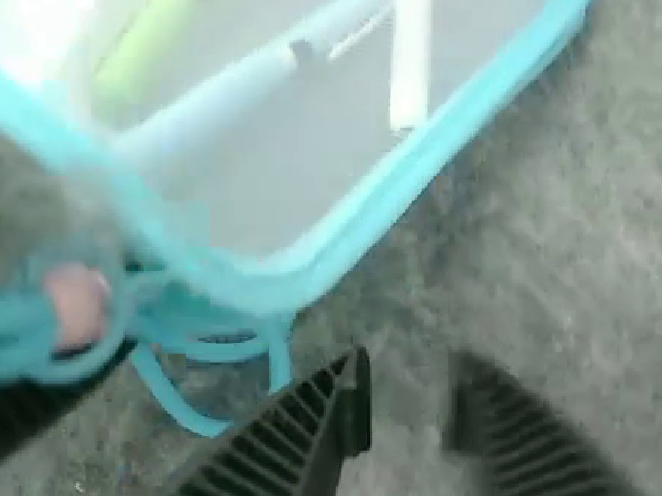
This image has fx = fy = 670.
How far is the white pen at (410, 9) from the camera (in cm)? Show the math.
Actual span ≈ 1.4 cm
Endpoints: (394, 9), (431, 11)
Span in the image = √((431 − 394)² + (11 − 9)²) = 37 px
Distance = focal length × actual span / span in the image = 670 × 1.4 / 37 = 25.4 cm
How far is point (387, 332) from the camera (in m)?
0.216
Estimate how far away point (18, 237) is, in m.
0.124
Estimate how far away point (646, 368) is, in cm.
22.8
